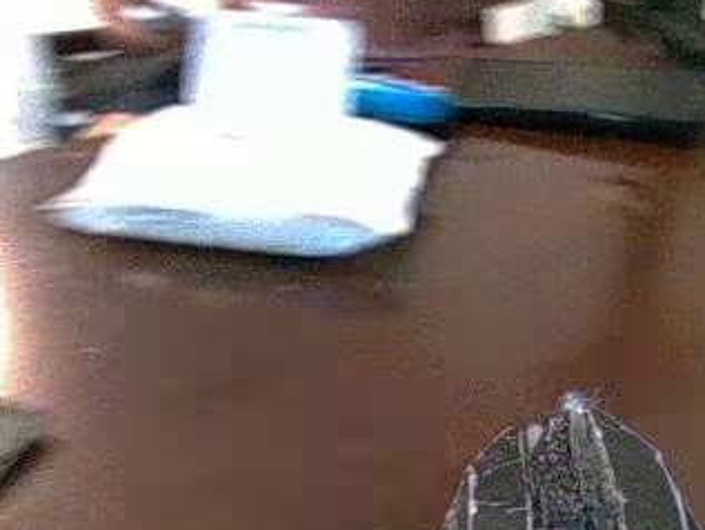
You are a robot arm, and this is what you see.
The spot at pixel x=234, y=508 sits 315 mm from the camera.
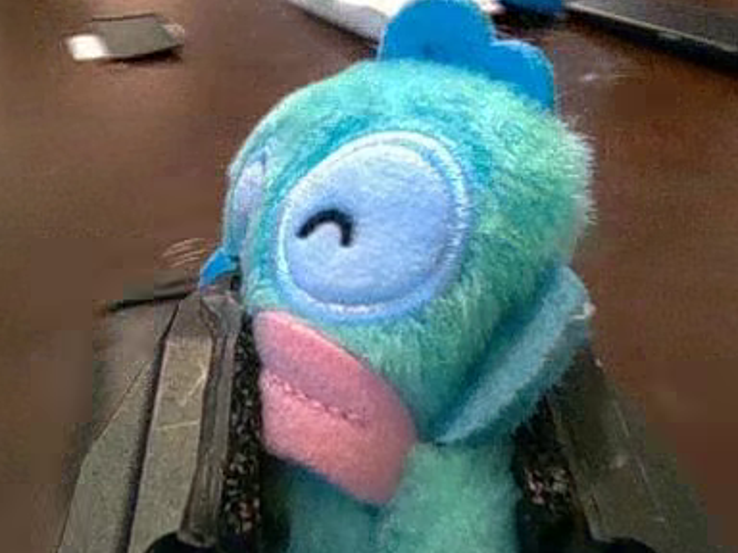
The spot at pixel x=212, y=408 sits 78 mm from the camera.
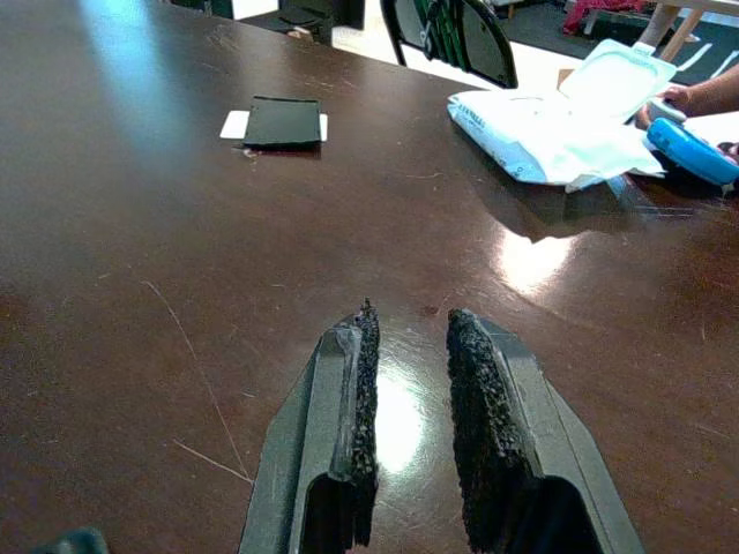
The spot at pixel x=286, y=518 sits 64 mm from the camera.
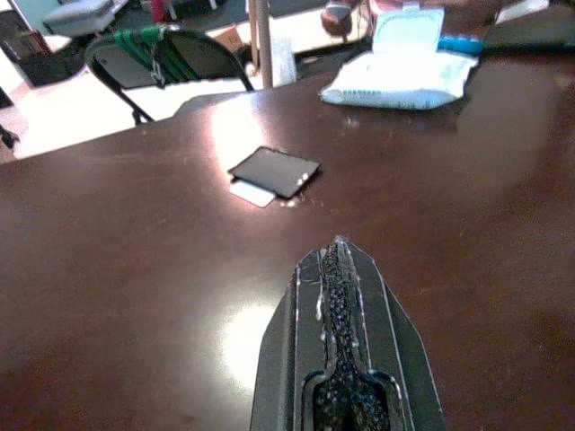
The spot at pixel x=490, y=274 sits 255 mm from the camera.
